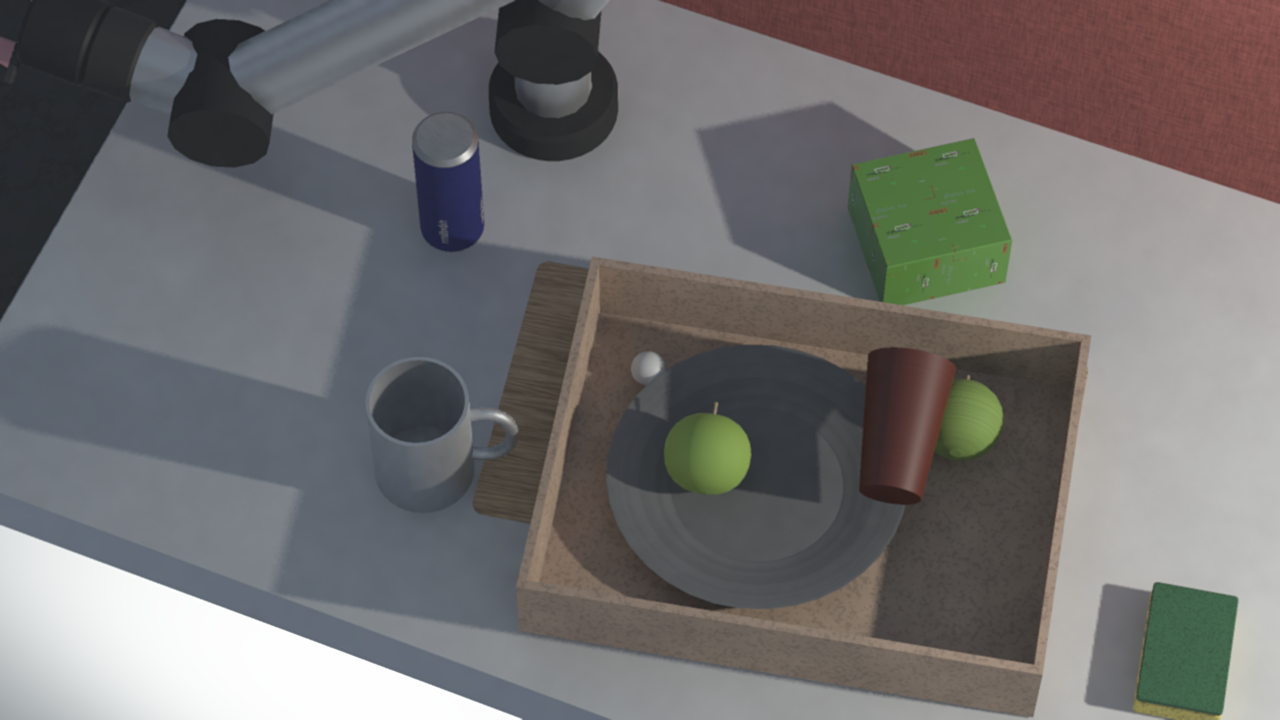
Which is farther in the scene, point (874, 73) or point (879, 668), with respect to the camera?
point (874, 73)

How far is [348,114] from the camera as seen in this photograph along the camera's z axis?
119.11 inches

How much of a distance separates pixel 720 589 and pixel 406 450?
265 mm

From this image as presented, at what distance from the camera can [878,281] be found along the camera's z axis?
2916mm

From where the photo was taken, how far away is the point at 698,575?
109.36 inches

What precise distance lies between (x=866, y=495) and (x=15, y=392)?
0.691 metres

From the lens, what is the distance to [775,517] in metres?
2.816

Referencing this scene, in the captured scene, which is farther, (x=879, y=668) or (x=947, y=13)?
(x=947, y=13)

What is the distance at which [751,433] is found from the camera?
112.37 inches

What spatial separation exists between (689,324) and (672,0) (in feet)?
1.681

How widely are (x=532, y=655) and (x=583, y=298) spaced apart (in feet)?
0.947

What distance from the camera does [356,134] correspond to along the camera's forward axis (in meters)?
3.015

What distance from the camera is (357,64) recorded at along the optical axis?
2.852m

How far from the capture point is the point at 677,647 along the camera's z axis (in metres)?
2.749

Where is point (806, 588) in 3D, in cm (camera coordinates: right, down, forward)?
(12.8, 17.6, 276.9)

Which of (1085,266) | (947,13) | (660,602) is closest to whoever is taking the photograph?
(660,602)

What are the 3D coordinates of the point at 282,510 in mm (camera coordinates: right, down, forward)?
(-282, 119, 2833)

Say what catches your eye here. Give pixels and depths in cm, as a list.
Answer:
- bulb [647, 367]: 286.3 cm
- cup [902, 422]: 275.0 cm
